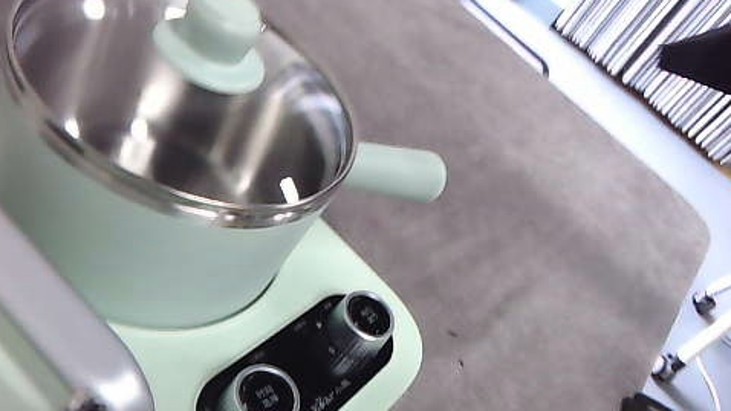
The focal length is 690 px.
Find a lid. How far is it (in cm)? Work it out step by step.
Position in the image: (158, 80)
Opposite edges: (8, 45), (352, 141)
Span in the image = sqrt((352 - 8)^2 + (141 - 45)^2) = 357 px
Real span: about 15.0 cm
Distance = focal length * real span / span in the image = 690 * 15.0 / 357 = 29.0 cm
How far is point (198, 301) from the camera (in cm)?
32.0
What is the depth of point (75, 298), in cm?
24.1
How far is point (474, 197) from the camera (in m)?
0.638
